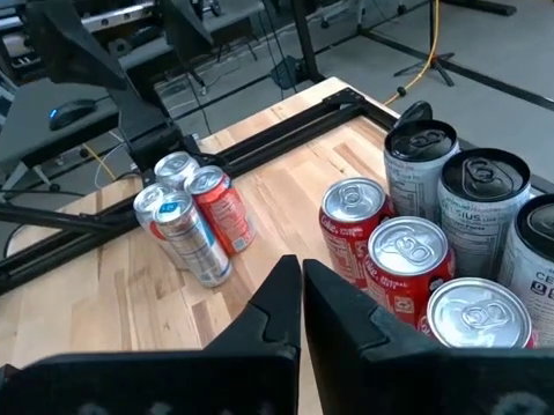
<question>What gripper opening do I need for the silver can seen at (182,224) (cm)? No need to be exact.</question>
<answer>The silver can seen at (182,224): about 5 centimetres.</answer>
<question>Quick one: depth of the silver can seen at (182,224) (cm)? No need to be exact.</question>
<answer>Looks like 44 centimetres.</answer>
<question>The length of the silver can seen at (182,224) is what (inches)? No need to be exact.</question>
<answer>Estimated 5 inches.</answer>
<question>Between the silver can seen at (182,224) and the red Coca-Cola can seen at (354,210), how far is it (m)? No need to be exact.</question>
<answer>About 0.22 metres, straight-line.</answer>
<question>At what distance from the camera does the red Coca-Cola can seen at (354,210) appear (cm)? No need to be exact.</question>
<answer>About 31 centimetres.</answer>
